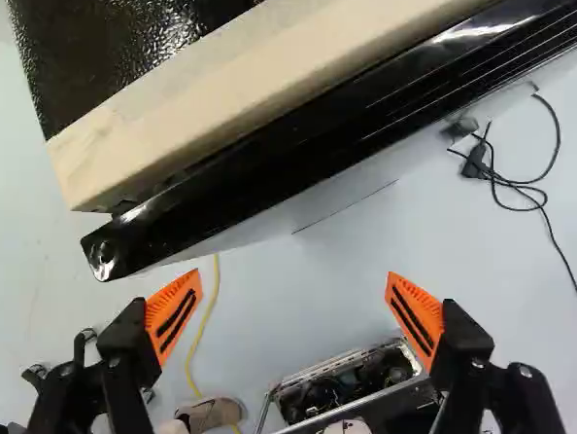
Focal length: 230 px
the fridge at (342, 145) z distance from camera (centimeters) ... 15
straight-line distance the surface at (199, 326) to the surface at (97, 119) (centimeters) ... 96
deeper object, the surface at (100, 326) vs the surface at (176, 114) ... surface at (100, 326)
the surface at (443, 61) to the fridge at (342, 145) straight line (centimeters) ... 7
the surface at (372, 309) distance to camera (centimeters) ... 88
